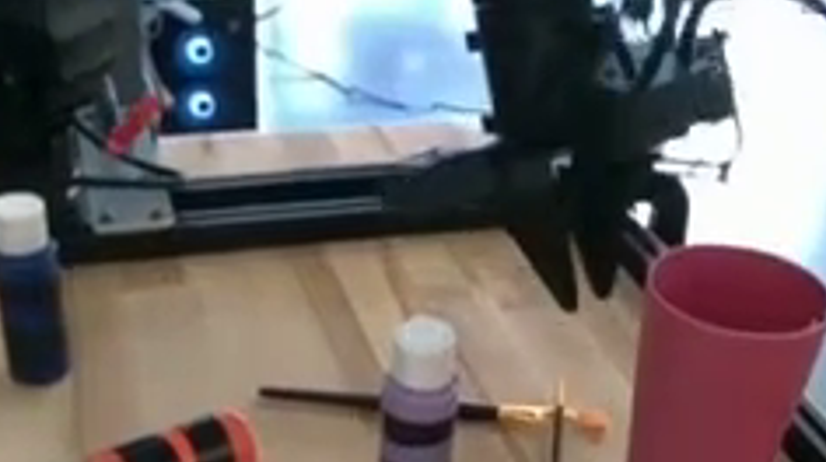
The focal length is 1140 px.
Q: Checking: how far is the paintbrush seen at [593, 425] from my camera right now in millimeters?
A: Roughly 596 millimetres from the viewpoint.
